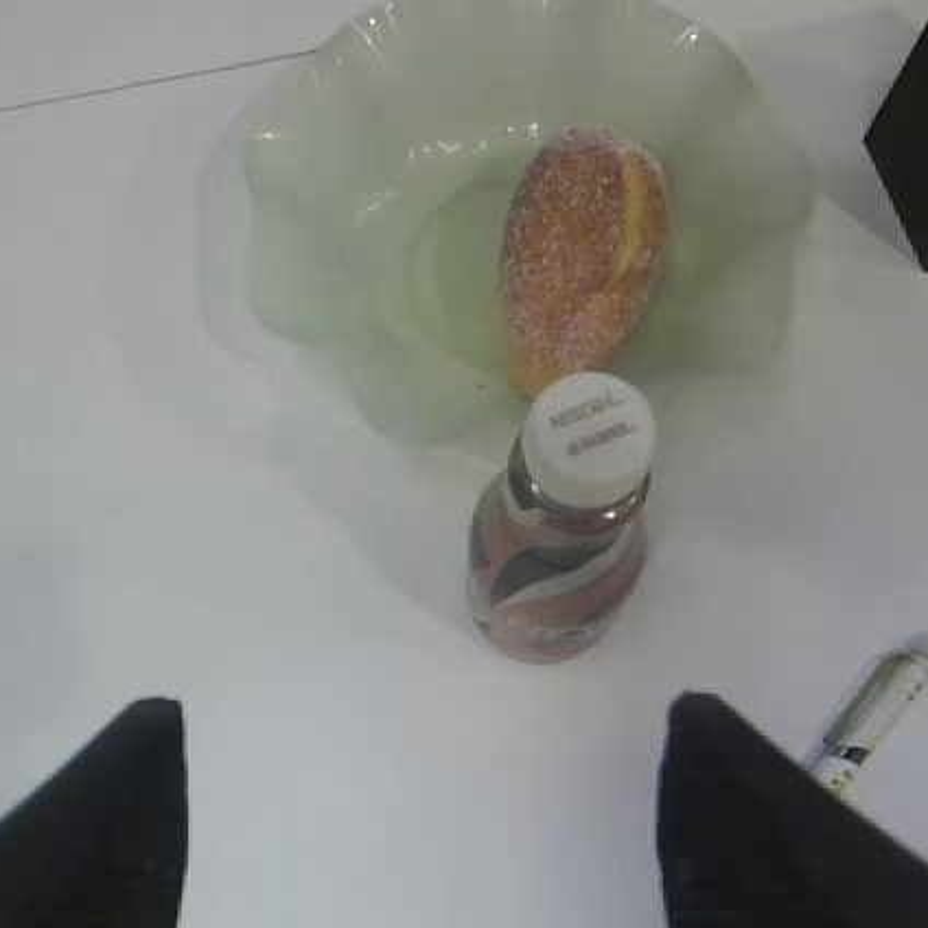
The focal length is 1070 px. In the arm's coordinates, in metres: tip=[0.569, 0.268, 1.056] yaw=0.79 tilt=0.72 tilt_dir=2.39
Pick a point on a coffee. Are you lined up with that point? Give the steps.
Coffee: at (563, 539)
Going straight down, the gripper lands at: (428, 852)
Error right in the image ~ 0.036 m
Error up in the image ~ 0.076 m
Image right, in the arm's axes = (cos(yaw), sin(yaw)) = (cos(0.79), sin(0.79)) = (0.704, 0.710)
Image up, in the arm's axes = (-sin(yaw), cos(yaw)) = (-0.710, 0.704)
Move = error right * image right + error up * image up = 0.036 * (0.704, 0.710) + 0.076 * (-0.710, 0.704) = (-0.029, 0.079) m
Goal = tip + move = (0.569, 0.268) + (-0.029, 0.079) = (0.540, 0.347) m
Distance to move = sqrt((-0.029)**2 + 0.079**2) = 0.084 m
Lined up (within 0.02 m)? 0.084 >= 0.02, so no
